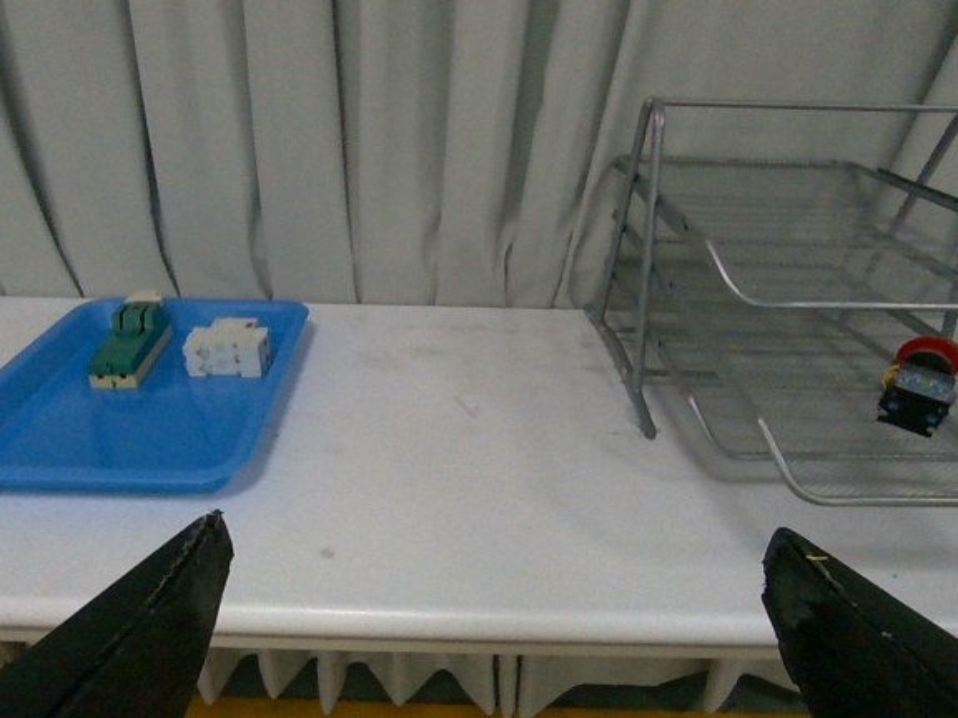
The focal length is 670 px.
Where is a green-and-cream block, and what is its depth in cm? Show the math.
Position in the image: (127, 341)
Edge pixels: (108, 334), (155, 359)
Apparent span = √((155 - 108)² + (359 - 334)²) = 53 px
Actual span ≈ 5.5 cm
Distance = focal length · actual span / apparent span = 670 · 5.5 / 53 = 69.5 cm
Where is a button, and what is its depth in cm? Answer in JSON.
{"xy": [915, 386], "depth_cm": 42.7}
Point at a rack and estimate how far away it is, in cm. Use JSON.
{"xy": [727, 275], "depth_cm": 46.0}
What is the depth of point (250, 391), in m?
0.634
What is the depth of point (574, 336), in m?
0.758
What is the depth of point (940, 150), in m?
0.630
